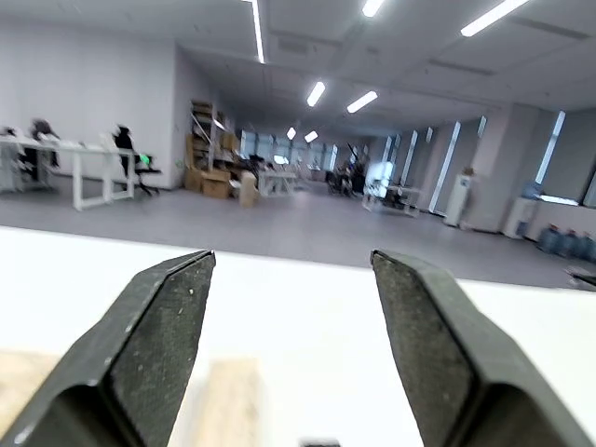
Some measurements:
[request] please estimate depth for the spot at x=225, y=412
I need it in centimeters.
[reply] ~16.2 centimeters
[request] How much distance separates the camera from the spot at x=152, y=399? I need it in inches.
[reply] ~2.5 inches
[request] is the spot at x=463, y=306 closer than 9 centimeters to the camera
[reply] yes
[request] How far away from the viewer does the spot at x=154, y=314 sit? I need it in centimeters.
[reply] ~6.4 centimeters
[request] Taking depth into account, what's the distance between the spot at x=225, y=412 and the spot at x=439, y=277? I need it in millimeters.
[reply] ~149 millimeters
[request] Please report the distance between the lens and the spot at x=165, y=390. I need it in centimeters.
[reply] ~6.8 centimeters
